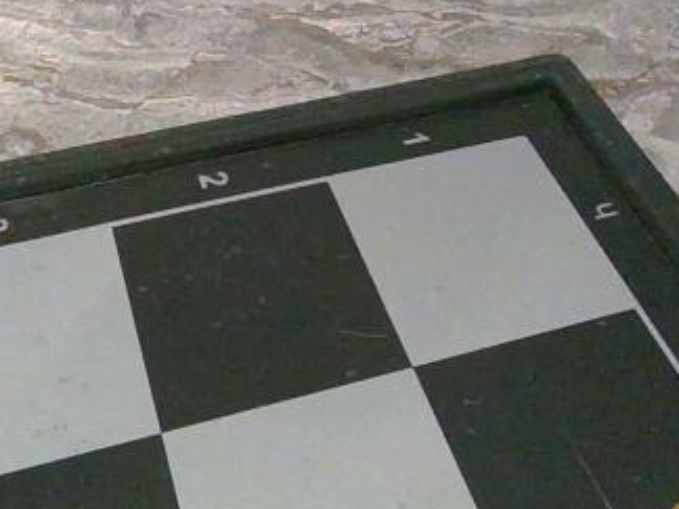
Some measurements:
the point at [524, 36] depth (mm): 246
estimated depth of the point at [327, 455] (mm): 119
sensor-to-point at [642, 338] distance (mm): 136
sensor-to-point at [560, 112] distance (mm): 167
